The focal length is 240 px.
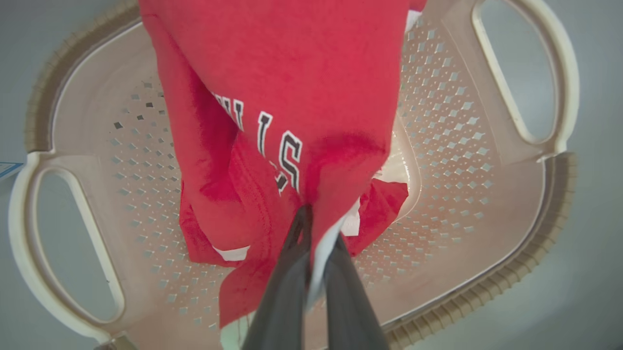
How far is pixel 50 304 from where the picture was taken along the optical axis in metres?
0.12

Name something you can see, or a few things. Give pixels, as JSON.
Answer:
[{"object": "cream perforated basket", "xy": [438, 146]}, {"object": "clothes", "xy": [301, 73]}]

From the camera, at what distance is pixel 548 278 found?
1.002ft

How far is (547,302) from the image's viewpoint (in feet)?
1.00

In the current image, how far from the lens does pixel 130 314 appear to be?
13.8cm

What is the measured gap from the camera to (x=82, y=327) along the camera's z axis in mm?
122

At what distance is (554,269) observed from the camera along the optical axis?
0.31 m

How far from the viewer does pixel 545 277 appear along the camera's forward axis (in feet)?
1.00
